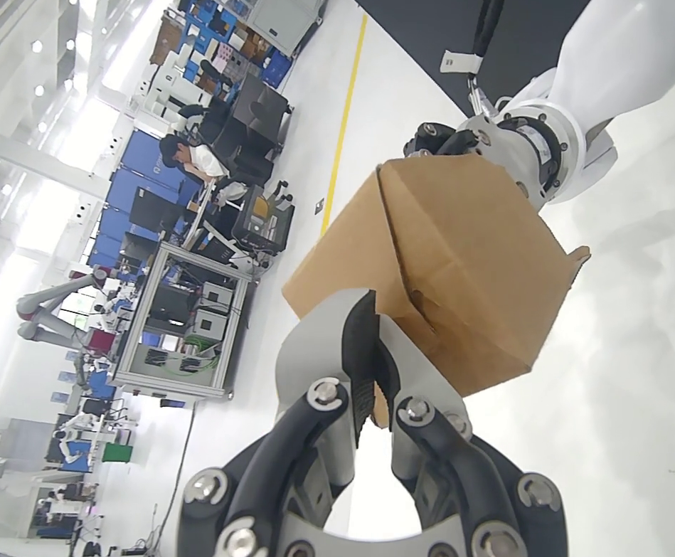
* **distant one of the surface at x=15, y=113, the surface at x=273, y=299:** the surface at x=15, y=113
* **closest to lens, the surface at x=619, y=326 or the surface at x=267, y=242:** the surface at x=619, y=326
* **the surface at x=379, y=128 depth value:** 2.49 meters
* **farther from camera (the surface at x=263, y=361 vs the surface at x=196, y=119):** the surface at x=196, y=119
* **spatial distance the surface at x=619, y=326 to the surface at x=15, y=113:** 9.59 meters
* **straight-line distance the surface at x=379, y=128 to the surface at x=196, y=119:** 2.66 meters
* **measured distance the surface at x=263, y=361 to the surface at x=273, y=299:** 0.55 meters
